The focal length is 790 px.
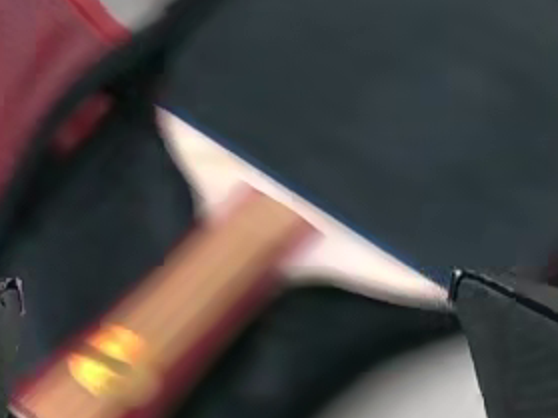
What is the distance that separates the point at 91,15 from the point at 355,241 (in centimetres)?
12.2

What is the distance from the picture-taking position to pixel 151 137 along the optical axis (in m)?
0.270

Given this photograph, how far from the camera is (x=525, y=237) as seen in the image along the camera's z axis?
26.7 cm

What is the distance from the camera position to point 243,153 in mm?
272

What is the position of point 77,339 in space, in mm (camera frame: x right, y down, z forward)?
(-58, 37, 221)

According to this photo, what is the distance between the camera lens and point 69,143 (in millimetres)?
262

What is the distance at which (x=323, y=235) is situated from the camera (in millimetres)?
255

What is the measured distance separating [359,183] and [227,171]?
44 mm

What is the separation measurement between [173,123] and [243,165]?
0.030m

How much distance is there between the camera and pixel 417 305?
247mm

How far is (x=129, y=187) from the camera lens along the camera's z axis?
257 millimetres

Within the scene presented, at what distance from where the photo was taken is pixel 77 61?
0.894ft

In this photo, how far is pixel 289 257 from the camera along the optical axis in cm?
24.7

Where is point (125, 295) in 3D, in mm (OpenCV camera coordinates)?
(-46, 26, 232)

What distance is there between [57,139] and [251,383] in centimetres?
10.6

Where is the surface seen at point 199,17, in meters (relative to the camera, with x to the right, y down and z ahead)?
(-0.031, -0.074, 0.305)

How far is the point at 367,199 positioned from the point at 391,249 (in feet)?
0.067

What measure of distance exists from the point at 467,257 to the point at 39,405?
0.140m
